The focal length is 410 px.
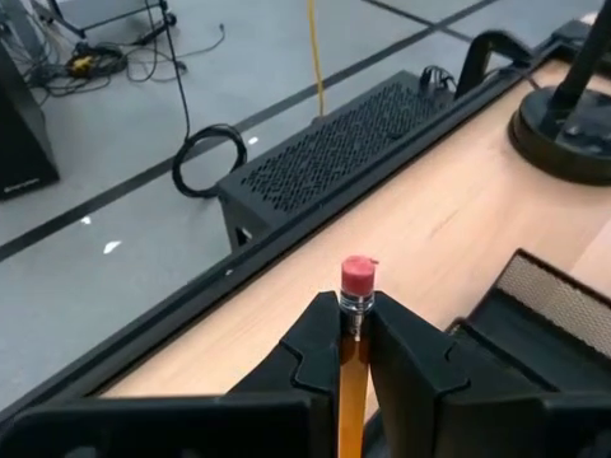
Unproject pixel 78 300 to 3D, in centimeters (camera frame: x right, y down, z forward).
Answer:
(-71.7, 22.7, 130.3)

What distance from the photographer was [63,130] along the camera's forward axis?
1893 millimetres

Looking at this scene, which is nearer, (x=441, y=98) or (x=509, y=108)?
(x=509, y=108)

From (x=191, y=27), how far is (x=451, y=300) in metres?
2.74

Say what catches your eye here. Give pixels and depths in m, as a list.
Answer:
- pencil [353, 369]: 0.099 m

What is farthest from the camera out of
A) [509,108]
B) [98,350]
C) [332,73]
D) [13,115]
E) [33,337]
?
[332,73]

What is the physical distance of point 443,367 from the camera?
6.4cm

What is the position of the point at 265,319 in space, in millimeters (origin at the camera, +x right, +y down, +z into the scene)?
(-28, 63, 287)

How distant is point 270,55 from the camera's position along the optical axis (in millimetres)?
2318

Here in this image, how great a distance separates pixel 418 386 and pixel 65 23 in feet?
9.56

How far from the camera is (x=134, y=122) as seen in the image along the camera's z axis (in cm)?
192.3

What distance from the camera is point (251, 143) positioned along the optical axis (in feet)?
5.92

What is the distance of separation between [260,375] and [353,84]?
2.20 m

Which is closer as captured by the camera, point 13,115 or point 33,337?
point 33,337

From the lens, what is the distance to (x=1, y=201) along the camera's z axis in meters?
1.59

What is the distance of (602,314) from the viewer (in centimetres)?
24.0

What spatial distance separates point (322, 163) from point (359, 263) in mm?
704

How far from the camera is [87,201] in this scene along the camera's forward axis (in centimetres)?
159.1
